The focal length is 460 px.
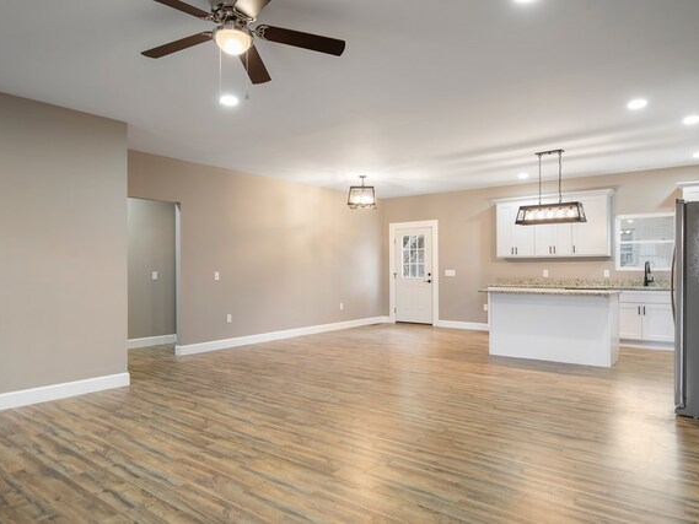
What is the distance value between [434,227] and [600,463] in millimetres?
6812

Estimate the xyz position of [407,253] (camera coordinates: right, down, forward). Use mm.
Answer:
(1242, -185, 9826)

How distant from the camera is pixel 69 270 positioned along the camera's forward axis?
444cm

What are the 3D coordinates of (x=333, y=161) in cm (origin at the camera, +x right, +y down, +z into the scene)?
(-23, -144, 652)

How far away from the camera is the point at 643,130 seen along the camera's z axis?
16.6ft

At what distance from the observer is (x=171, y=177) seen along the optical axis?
6253mm

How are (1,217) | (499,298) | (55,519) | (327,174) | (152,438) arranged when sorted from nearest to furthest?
1. (55,519)
2. (152,438)
3. (1,217)
4. (499,298)
5. (327,174)

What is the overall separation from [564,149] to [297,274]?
15.1 feet

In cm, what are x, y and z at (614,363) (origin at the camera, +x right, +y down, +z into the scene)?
(326, 125, 561)

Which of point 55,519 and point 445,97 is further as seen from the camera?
point 445,97

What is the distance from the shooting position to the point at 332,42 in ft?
8.18

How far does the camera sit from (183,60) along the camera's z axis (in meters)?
3.42

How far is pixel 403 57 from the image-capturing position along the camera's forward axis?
3371 millimetres

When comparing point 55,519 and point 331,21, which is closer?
point 55,519

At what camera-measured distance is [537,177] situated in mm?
7668

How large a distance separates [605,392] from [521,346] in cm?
160

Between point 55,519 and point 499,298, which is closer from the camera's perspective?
point 55,519

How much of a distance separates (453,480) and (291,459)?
3.28 ft

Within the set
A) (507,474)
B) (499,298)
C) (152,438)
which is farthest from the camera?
(499,298)

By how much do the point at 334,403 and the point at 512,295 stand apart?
304 cm

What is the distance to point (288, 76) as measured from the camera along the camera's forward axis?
370 cm

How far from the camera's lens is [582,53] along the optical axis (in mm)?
3289

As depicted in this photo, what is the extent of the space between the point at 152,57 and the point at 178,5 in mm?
583
